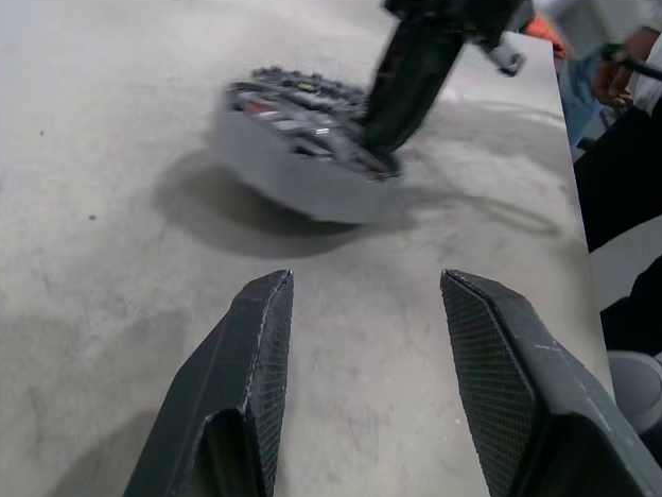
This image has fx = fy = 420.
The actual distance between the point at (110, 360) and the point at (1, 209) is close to 0.09 metres.
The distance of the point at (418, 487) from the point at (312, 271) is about 0.09 metres.
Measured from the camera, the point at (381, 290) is 0.18 metres away.
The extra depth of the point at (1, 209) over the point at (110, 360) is 0.03 metres.
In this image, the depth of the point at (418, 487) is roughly 0.13 metres.
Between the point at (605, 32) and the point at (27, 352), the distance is 0.25 metres.
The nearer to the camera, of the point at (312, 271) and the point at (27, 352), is the point at (27, 352).
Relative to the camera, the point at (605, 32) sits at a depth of 0.17 metres.
